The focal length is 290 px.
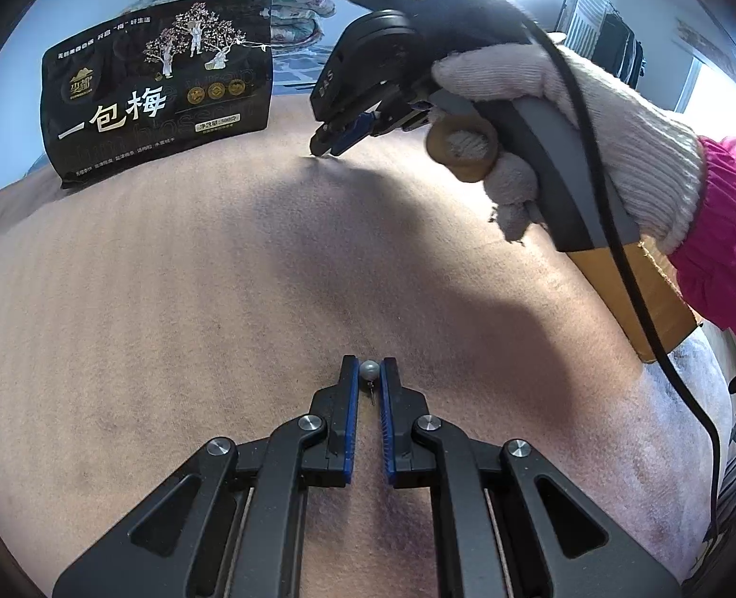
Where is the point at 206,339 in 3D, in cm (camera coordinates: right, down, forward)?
(-7.2, 1.8, 11.6)

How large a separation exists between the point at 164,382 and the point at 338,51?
6.64 inches

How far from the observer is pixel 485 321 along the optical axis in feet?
0.49

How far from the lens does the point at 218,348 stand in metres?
0.11

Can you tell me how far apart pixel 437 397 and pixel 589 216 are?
0.325 ft

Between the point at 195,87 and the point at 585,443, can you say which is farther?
the point at 195,87

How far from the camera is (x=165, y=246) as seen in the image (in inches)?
5.52

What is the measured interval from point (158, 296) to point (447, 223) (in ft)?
0.61

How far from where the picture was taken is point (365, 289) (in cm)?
14.8

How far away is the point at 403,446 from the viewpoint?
0.07 metres

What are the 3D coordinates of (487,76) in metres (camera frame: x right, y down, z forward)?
(0.047, -0.087, 0.084)

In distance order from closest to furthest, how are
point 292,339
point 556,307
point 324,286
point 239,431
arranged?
point 239,431 → point 292,339 → point 324,286 → point 556,307

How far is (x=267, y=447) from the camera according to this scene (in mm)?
65

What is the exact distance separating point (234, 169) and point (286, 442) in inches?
8.10

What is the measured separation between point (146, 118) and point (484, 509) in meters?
0.32

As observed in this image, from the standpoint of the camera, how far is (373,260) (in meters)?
0.16

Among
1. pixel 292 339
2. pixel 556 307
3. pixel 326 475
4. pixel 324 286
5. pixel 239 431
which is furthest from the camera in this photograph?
pixel 556 307

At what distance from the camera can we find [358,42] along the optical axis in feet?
0.30

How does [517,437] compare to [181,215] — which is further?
[181,215]

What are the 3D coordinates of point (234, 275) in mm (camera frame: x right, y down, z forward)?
(-68, -12, 138)

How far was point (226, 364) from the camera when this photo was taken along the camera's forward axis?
11.1 centimetres

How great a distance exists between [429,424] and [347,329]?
0.218 feet
